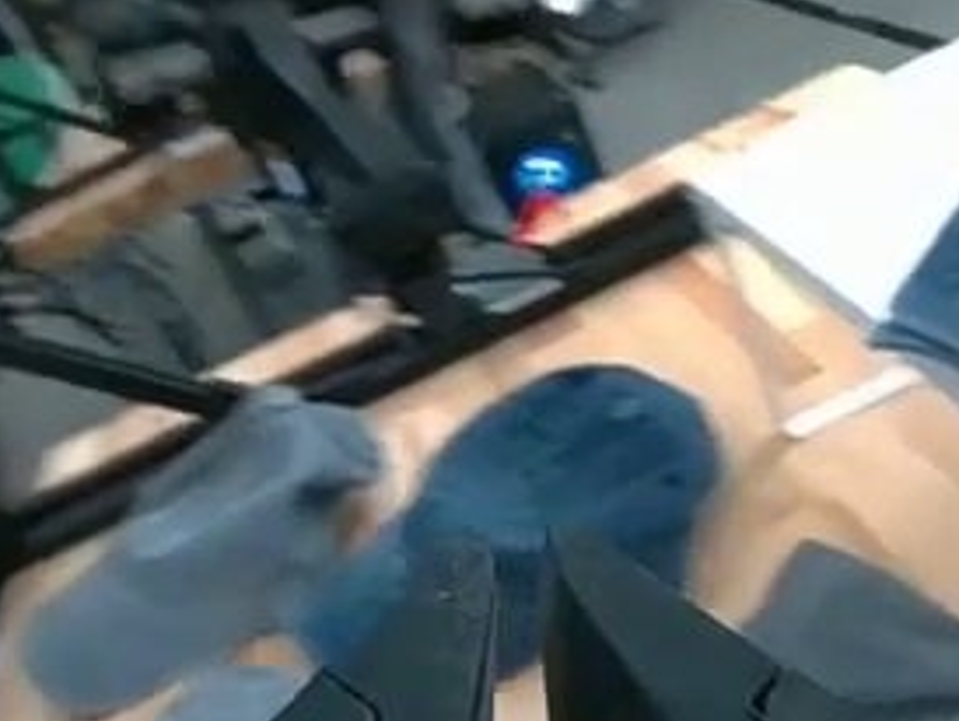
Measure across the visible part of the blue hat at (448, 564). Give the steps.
Physical span ≈ 22.6 cm
Edge pixels: (299, 641), (710, 430)
Apparent span = sqrt((710 - 299)^2 + (641 - 430)^2) = 462 px
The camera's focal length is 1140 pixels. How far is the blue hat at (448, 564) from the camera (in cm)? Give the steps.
Depth = focal length * physical span / apparent span = 1140 * 22.6 / 462 = 55.8 cm
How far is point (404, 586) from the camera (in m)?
0.56
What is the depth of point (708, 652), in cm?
7.8
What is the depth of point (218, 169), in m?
1.84
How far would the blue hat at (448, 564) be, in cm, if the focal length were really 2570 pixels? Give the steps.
Depth = focal length * physical span / apparent span = 2570 * 22.6 / 462 = 125.7 cm
